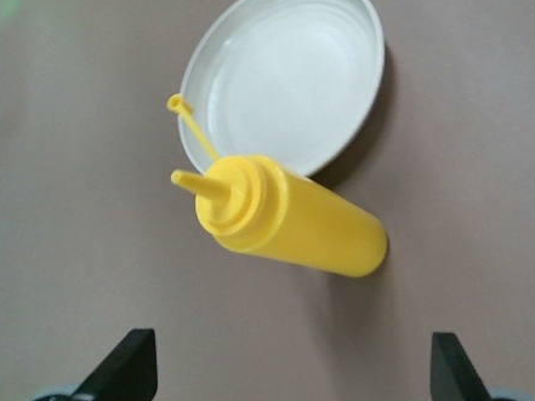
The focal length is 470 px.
How far left or right of the fingertips is the bottle in centimetres?
Answer: 1.8 centimetres to the left.
How far is it, along the gripper's heading, from the fingertips to the bottle?
Options: 4.9 centimetres | 2.6 centimetres
Answer: 4.9 centimetres
